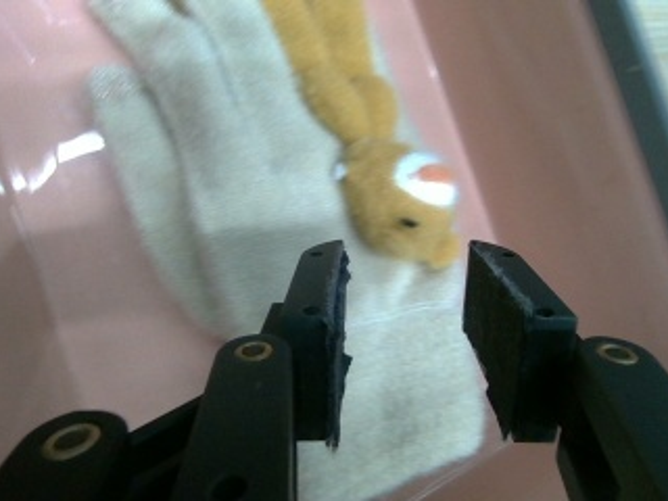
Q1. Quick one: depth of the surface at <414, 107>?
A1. approximately 0.21 meters

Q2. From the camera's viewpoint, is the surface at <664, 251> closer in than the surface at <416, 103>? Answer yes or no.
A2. yes

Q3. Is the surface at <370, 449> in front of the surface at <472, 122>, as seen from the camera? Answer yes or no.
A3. yes

